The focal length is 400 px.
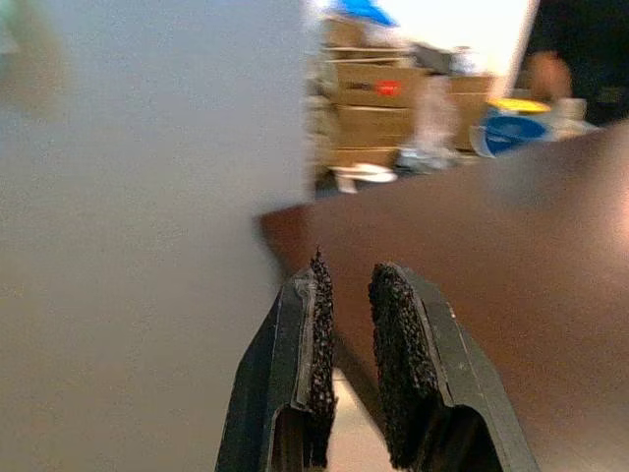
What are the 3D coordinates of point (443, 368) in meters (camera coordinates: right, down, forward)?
(0.022, 0.024, 0.070)

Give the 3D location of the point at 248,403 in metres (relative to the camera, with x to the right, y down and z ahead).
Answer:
(-0.012, 0.029, 0.068)

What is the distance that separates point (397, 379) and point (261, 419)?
0.097 feet

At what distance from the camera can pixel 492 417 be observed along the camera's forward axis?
0.064m

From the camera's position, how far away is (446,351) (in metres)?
0.074

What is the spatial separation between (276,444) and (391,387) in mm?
30

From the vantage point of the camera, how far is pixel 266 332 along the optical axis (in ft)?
0.261

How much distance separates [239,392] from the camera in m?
0.070

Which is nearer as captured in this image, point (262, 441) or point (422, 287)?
point (262, 441)

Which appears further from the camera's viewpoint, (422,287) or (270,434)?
(422,287)

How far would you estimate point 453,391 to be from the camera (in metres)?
0.067

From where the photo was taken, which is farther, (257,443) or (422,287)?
(422,287)

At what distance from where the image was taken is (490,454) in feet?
0.201

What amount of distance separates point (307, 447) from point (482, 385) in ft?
0.108

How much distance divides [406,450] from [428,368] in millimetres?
18

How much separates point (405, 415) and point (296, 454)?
0.021 m

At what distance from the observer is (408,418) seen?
73 mm

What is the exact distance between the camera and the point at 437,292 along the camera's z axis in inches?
3.47

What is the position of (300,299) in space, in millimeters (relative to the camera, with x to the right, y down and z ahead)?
(-4, 14, 86)

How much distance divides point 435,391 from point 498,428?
0.010 m

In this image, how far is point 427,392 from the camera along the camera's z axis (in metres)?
0.068
